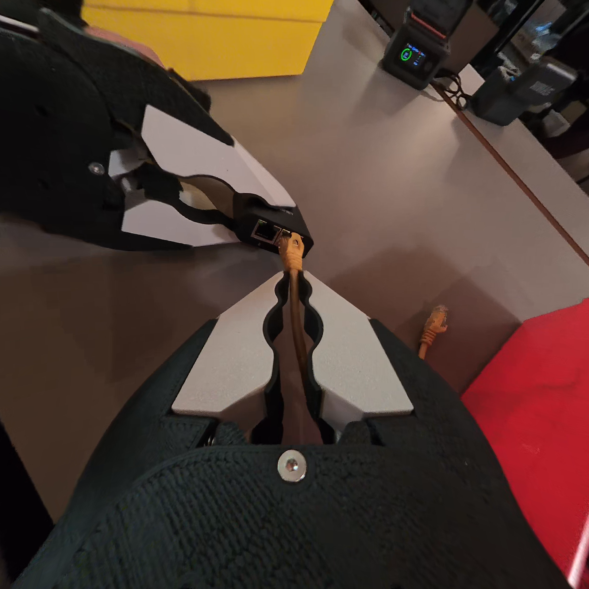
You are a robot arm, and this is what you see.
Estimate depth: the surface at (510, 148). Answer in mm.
About 403 millimeters
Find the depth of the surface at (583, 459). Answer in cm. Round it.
About 10 centimeters
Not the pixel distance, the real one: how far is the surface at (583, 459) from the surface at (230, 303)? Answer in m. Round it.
About 0.19 meters
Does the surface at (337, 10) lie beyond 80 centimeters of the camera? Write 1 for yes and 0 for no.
0
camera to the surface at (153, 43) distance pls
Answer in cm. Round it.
About 19 centimeters
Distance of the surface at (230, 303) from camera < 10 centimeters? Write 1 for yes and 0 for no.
0
